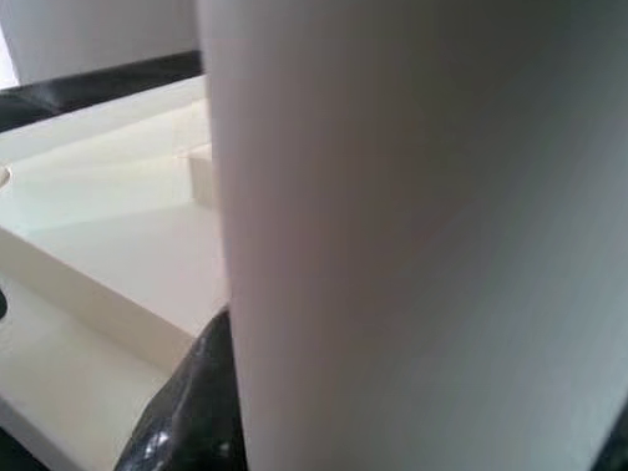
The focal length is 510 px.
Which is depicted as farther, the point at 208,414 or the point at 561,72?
the point at 208,414

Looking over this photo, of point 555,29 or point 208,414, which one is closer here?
point 555,29

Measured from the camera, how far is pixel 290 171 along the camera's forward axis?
4.6 centimetres

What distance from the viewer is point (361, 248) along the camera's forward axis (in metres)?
0.046

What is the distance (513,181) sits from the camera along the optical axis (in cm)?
4.1

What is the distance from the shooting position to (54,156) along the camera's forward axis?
0.325m

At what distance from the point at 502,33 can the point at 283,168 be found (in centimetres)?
2.1

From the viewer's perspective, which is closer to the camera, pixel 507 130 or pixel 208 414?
pixel 507 130

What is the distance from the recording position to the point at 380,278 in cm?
4.6

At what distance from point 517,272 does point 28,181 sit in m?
0.318

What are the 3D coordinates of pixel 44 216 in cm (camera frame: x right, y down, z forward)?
(-14.4, -1.0, 27.4)

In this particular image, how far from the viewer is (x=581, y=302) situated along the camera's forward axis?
4.7 cm

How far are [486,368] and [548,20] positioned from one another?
32 millimetres

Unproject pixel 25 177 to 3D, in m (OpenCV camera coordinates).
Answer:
(-0.169, -0.034, 0.303)

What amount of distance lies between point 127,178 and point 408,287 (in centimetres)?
30.0

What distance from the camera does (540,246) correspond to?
4.4 cm

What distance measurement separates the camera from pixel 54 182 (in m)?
0.303

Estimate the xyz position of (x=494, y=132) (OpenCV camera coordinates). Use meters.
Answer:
(0.014, -0.008, 0.039)

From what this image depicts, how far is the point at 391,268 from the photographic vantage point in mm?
45

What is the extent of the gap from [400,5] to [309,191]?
0.056ft
